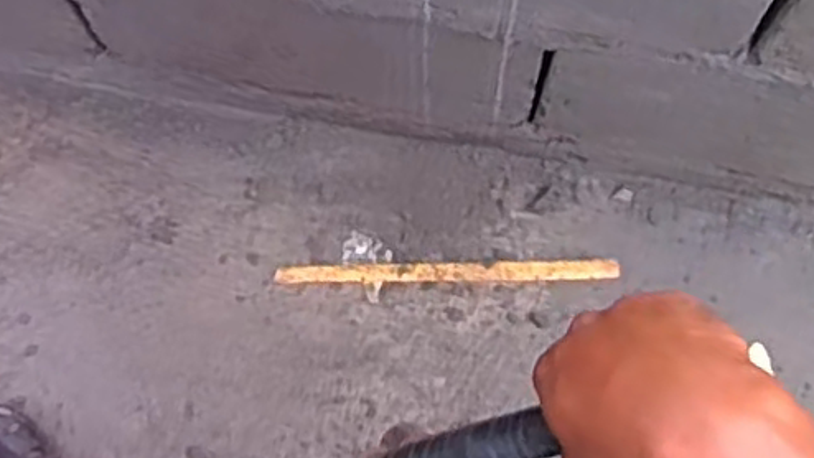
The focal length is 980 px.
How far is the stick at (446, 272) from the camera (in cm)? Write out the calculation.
Endpoints: (272, 278), (621, 270)
True size ≈ 33.9 cm
Apparent size = √((621 - 272)² + (278 - 270)²) = 349 px
Depth = focal length × true size / apparent size = 980 × 33.9 / 349 = 95.2 cm
